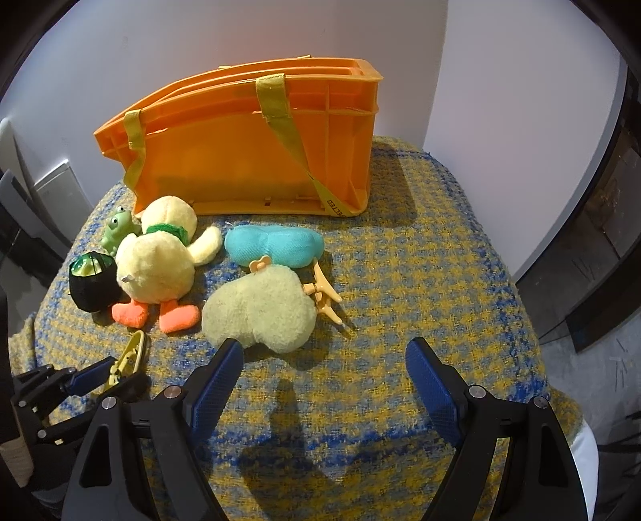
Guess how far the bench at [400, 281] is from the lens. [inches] 7.8 inches
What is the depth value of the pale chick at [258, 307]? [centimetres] 13.5 centimetres
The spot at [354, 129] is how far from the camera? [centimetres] 17.0 centimetres
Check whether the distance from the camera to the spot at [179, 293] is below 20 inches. Yes
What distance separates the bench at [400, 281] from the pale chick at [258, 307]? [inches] 4.7 inches
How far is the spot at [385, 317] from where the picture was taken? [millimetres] 177 millimetres
